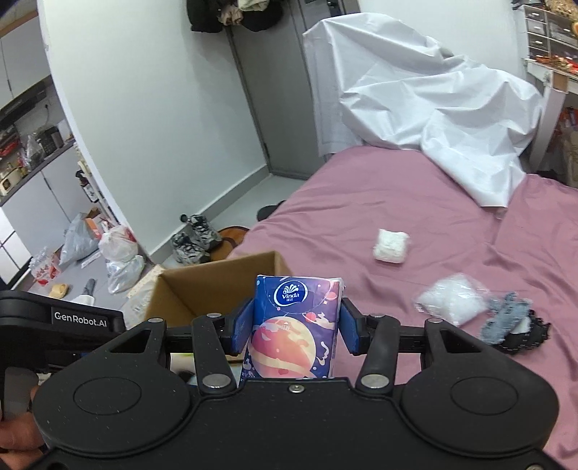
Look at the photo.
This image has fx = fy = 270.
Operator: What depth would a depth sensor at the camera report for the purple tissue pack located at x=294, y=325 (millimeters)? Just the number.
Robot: 118
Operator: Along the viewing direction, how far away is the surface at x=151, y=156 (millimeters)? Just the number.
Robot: 1086
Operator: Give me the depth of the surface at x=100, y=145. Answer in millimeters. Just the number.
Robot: 879
